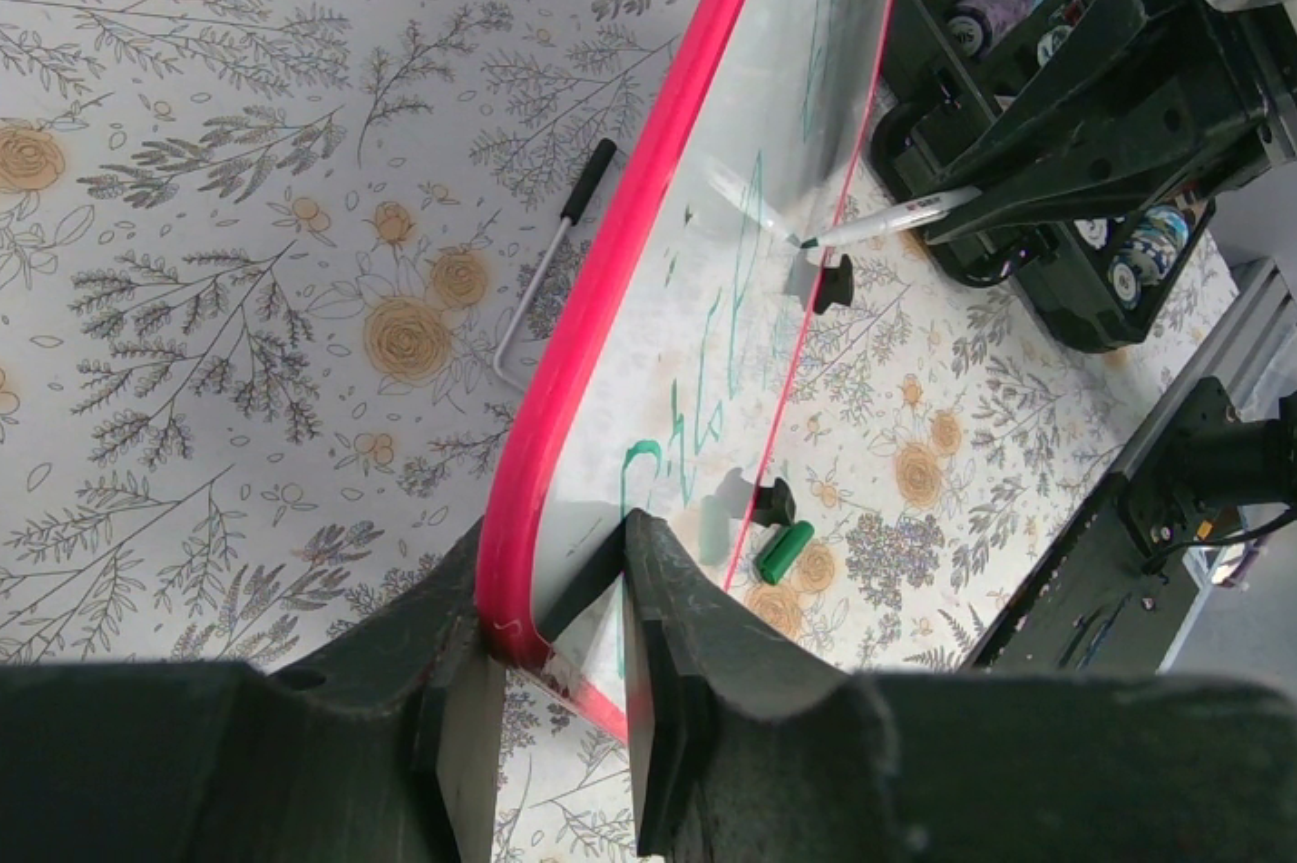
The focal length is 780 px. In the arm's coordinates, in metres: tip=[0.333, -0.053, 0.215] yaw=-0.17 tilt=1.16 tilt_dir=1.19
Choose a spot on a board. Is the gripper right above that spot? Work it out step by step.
Board: at (648, 414)
Spot straight below the gripper: (574, 534)
Gap right in the picture ≈ 0.006 m
Gap up in the picture ≈ 0.019 m
Picture right, in the arm's axes = (cos(yaw), sin(yaw)) = (cos(-0.17), sin(-0.17)) = (0.986, -0.169)
Picture up, in the arm's axes = (-sin(yaw), cos(yaw)) = (0.169, 0.986)
Move = gap right * picture right + gap up * picture up = 0.006 * (0.986, -0.169) + 0.019 * (0.169, 0.986) = (0.009, 0.018) m
Target = tip + move = (0.333, -0.053) + (0.009, 0.018) = (0.342, -0.035) m
Length of the move = sqrt(0.009^2 + 0.018^2) = 0.02012 m
Lined up (within 0.02 m)? 0.02012 >= 0.02, so no
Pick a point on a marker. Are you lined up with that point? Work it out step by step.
Marker: at (926, 209)
Spot straight below the gripper: (574, 534)
Gap right in the picture ≈ 0.182 m
Gap up in the picture ≈ 0.146 m
Picture right, in the arm's axes = (cos(yaw), sin(yaw)) = (cos(-0.17), sin(-0.17)) = (0.986, -0.169)
Picture up, in the arm's axes = (-sin(yaw), cos(yaw)) = (0.169, 0.986)
Move = gap right * picture right + gap up * picture up = 0.182 * (0.986, -0.169) + 0.146 * (0.169, 0.986) = (0.204, 0.113) m
Target = tip + move = (0.333, -0.053) + (0.204, 0.113) = (0.537, 0.060) m
Length of the move = sqrt(0.204^2 + 0.113^2) = 0.233 m
Lined up (within 0.02 m)? 0.233 >= 0.02, so no
